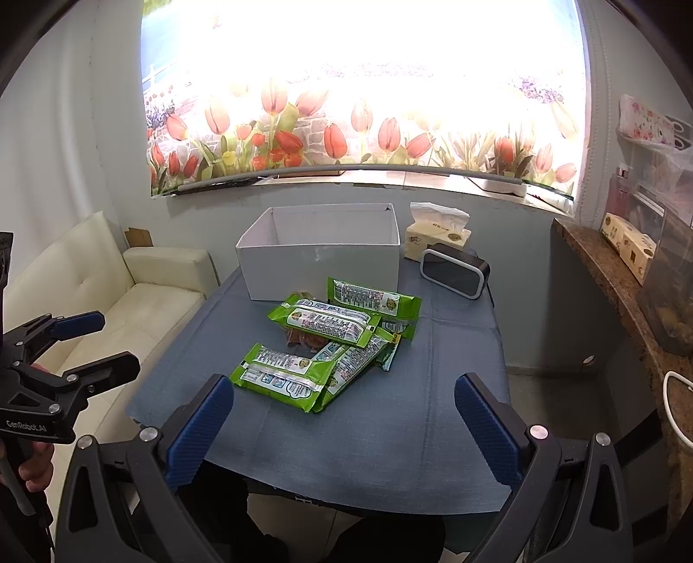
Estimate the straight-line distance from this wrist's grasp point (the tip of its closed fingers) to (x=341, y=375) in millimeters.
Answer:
217

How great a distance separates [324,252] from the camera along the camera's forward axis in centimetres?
43.5

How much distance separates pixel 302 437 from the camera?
11.76 inches

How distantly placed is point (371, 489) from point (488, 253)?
0.713m

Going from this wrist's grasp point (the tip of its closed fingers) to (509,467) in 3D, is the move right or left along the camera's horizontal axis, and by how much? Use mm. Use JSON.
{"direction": "right", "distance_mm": 52}

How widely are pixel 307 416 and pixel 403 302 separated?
0.209m

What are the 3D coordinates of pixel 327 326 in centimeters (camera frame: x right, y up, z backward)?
(-2.0, -3.7, -36.3)

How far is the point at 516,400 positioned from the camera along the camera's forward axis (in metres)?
0.903

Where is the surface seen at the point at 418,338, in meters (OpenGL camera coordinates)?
(0.124, -0.062, -0.415)

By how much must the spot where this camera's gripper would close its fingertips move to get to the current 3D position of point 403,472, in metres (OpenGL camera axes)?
(0.071, -0.163, -0.126)

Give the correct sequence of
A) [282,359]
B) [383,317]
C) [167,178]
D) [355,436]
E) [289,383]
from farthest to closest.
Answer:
[167,178]
[383,317]
[282,359]
[289,383]
[355,436]

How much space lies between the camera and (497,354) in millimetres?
373

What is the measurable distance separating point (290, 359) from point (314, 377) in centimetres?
5.1

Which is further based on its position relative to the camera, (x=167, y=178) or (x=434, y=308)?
(x=167, y=178)

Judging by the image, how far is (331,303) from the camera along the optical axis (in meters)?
0.444

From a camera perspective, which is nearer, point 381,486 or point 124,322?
point 381,486

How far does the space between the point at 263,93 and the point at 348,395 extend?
0.759 meters

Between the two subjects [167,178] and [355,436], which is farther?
[167,178]

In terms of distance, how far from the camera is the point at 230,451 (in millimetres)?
280

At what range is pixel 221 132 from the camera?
63.4cm

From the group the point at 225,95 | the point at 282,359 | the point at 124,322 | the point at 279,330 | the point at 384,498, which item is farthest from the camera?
the point at 124,322

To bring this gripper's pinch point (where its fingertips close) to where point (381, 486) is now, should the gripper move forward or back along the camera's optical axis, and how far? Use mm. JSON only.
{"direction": "forward", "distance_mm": 116}

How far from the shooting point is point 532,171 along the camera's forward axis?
0.556 m

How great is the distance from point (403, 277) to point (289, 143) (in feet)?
1.600

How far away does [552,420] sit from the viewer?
79.0cm

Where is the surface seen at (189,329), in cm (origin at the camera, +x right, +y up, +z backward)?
(-29.5, -5.8, -45.7)

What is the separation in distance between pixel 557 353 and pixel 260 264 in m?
1.187
